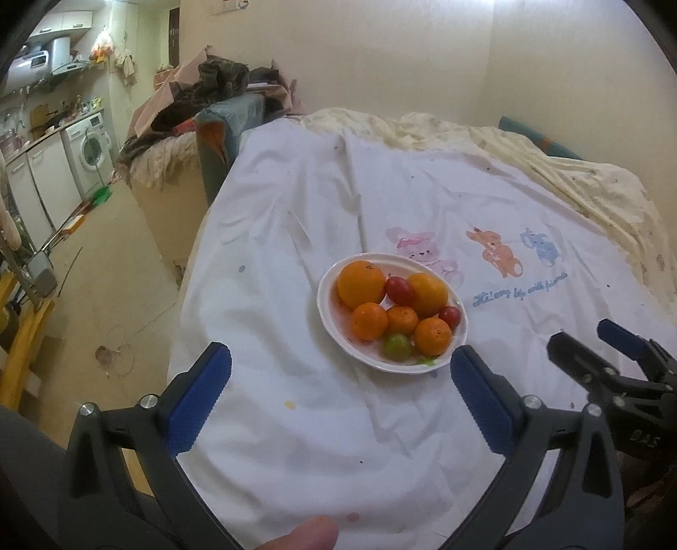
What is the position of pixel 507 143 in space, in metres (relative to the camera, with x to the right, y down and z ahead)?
(0.824, -0.633, 0.975)

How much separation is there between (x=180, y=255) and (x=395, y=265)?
33.37 inches

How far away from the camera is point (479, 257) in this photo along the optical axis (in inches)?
16.53

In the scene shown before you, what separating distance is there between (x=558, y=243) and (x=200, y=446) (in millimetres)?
757

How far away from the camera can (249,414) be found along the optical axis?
0.654 ft

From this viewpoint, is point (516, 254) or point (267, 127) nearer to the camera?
point (516, 254)

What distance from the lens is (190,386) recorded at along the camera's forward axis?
0.07 meters

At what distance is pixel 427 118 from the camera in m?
1.04

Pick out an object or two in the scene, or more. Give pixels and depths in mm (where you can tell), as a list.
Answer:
- washing machine (91, 147)
- green fruit (397, 347): 273 mm
- floor (105, 270)
- cluttered sofa (203, 127): 383 mm
- white plate (330, 279): 338 mm

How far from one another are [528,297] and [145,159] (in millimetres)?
989

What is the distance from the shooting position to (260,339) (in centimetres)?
26.3

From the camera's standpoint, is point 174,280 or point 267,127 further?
point 174,280

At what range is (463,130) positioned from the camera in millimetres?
1108

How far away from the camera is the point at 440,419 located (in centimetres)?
22.8

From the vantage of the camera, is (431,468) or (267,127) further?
(267,127)

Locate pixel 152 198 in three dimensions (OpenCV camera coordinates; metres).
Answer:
(-0.625, -0.245, 0.678)

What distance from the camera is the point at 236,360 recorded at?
23.7cm

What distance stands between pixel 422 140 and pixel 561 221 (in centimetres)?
64.5
